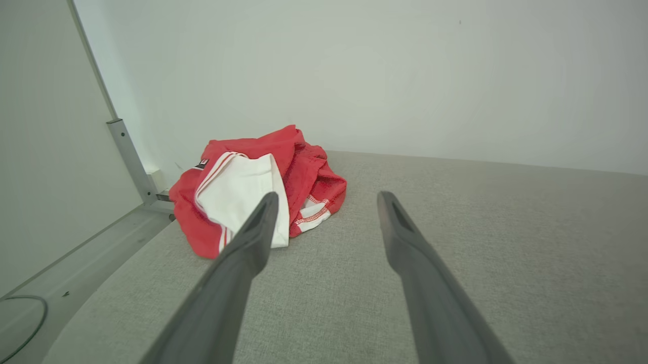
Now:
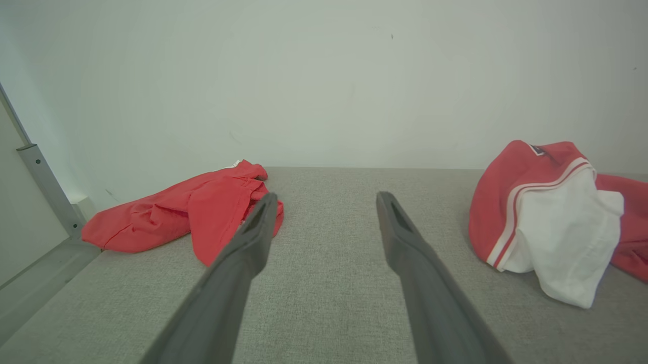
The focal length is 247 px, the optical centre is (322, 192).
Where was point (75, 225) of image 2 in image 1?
[148, 193]
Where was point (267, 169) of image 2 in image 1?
[326, 151]
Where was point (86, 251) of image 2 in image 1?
[155, 217]
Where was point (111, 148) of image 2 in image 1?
[183, 126]
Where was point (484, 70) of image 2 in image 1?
[564, 59]
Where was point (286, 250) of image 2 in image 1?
[349, 224]
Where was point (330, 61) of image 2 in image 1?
[394, 47]
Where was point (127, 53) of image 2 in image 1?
[203, 39]
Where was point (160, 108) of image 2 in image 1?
[228, 91]
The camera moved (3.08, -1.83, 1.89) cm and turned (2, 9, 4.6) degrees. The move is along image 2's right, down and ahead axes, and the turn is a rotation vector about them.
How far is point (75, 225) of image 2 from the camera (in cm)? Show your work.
Same point in image 1: (148, 193)
Lens distortion: too large to triangulate
Depth ~ 76.4 cm
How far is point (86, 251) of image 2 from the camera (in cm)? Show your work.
Same point in image 1: (155, 217)
Lens distortion: too large to triangulate
Depth ~ 80.8 cm
